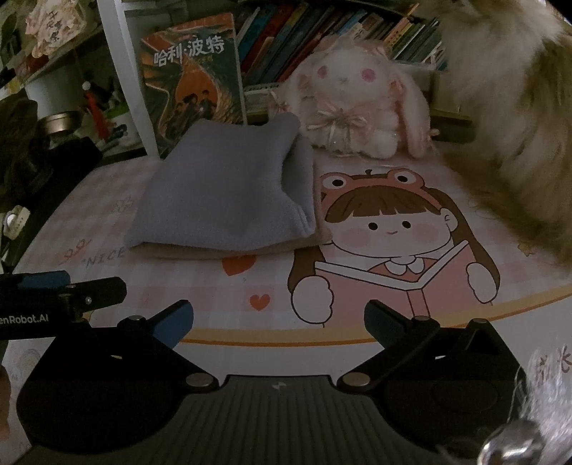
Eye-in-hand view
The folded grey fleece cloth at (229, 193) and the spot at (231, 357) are 5.5 inches apart.
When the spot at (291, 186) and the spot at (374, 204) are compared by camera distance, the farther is the spot at (374, 204).
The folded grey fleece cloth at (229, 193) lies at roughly 9.4 inches from the camera.
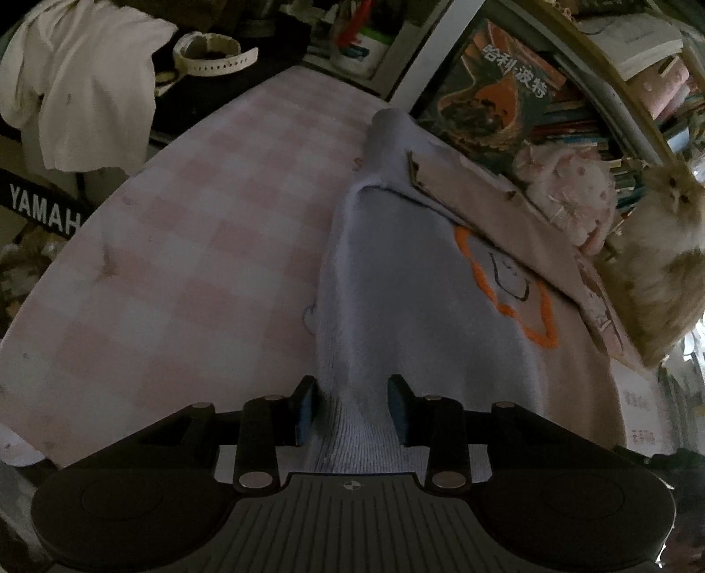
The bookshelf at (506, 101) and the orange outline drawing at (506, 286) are 13.2 inches apart.
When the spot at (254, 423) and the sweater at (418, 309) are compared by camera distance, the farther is the sweater at (418, 309).
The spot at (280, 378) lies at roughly 6.4 inches from the camera.
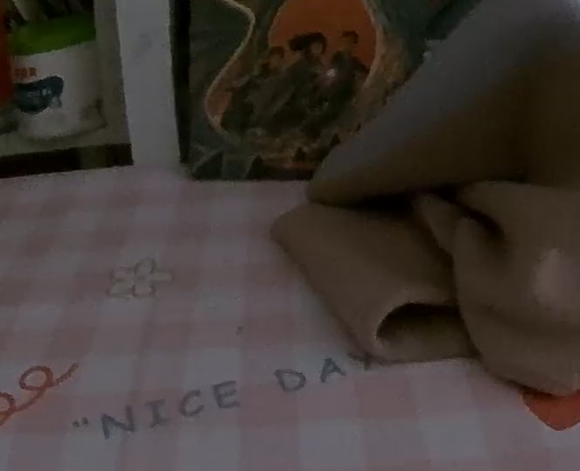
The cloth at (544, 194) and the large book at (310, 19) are 8.2 inches apart.
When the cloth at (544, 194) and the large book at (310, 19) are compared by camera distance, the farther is the large book.
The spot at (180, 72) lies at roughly 18.0 inches from the camera.
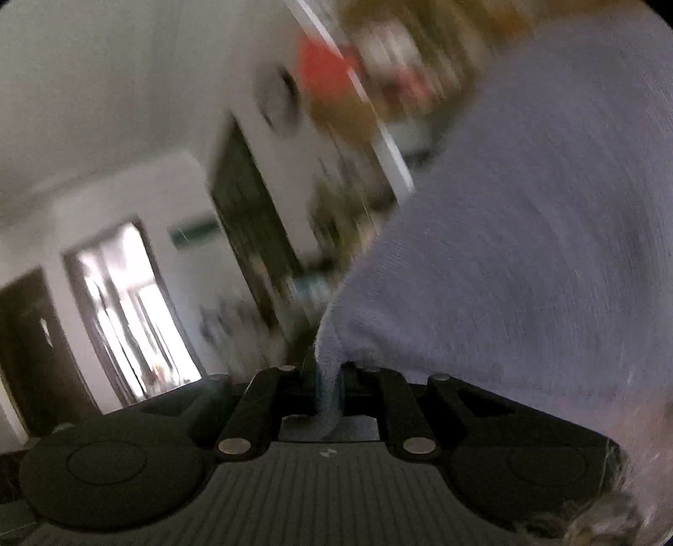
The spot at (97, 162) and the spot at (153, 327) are 62.0 inches apart.
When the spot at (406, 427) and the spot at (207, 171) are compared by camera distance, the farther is the spot at (207, 171).
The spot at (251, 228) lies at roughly 83.8 inches from the camera.
